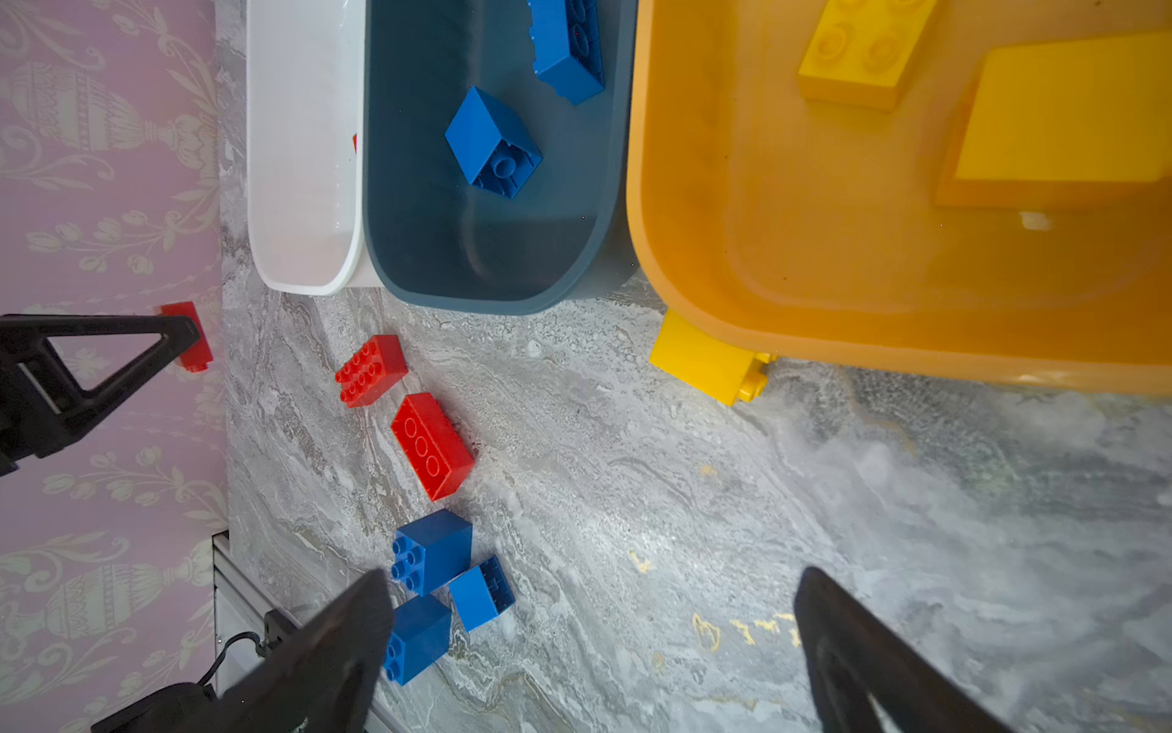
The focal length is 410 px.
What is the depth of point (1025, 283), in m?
0.13
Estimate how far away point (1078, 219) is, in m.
0.12
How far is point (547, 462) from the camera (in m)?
0.25
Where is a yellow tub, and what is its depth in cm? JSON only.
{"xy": [799, 248], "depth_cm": 16.7}
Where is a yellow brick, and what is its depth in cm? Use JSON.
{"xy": [868, 34], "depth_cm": 13.6}
